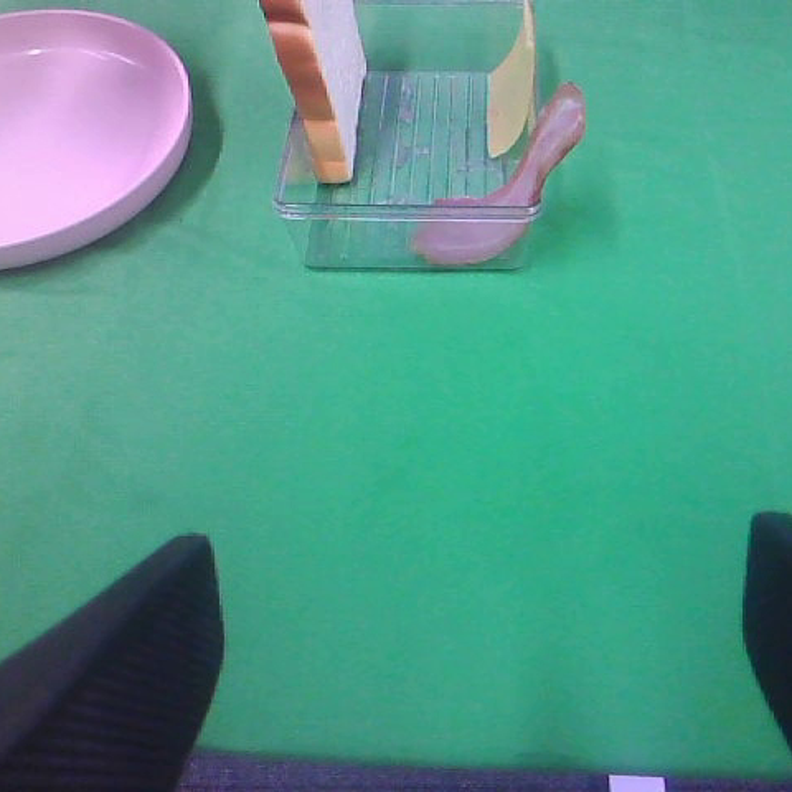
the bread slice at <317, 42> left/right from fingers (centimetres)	left by 6.7
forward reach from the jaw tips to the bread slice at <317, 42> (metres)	0.332
